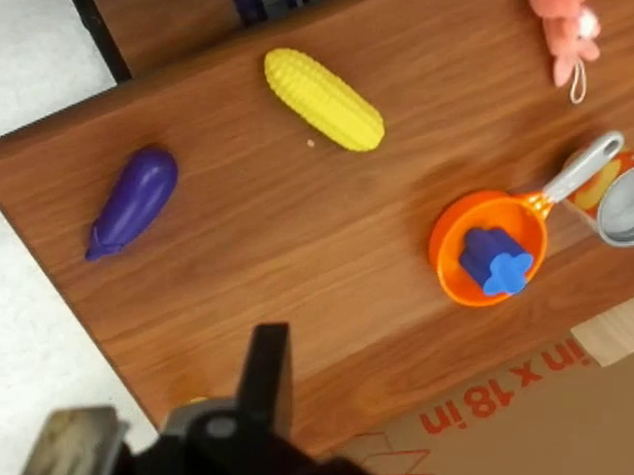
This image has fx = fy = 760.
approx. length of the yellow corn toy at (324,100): 87 mm
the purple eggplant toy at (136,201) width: 31 mm
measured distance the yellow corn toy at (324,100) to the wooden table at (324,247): 128 mm
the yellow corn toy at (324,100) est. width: 33 mm
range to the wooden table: 545 mm
